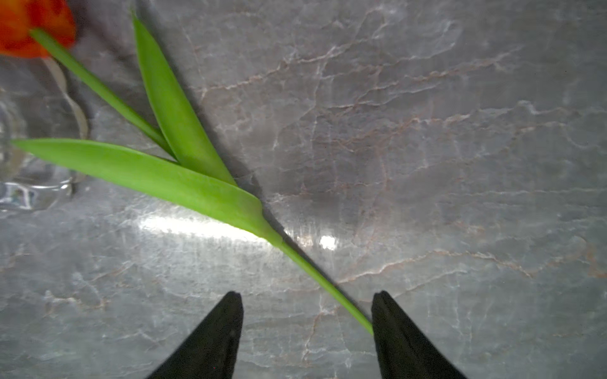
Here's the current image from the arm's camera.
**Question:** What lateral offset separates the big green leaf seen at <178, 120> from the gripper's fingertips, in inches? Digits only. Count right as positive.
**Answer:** -2.3

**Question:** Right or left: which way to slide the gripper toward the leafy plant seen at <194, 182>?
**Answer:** left

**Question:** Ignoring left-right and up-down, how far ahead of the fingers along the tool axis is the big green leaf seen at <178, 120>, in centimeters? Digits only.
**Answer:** 3.6

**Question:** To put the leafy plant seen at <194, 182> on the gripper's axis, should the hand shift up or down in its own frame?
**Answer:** up

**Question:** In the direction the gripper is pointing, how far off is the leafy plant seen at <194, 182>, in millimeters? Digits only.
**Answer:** 25

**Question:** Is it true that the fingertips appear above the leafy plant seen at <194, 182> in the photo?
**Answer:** no

